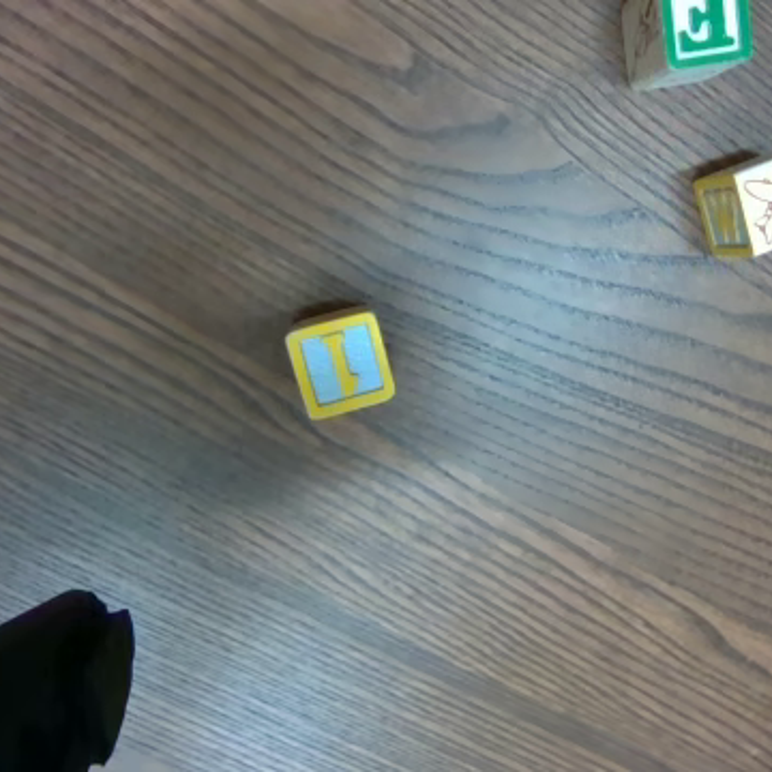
Prompt: Hey, how wide's the yellow-faced cube at (335,350)? (Unit: centimetres) A rough figure will do. Tell me briefly.
Response: 3 centimeters wide.

Prompt: From this vantage point, how far off is the yellow-faced cube at (335,350)? (Unit: centimetres) A rough figure will do. Tell me briefly.
Response: Depth: 22 centimeters.

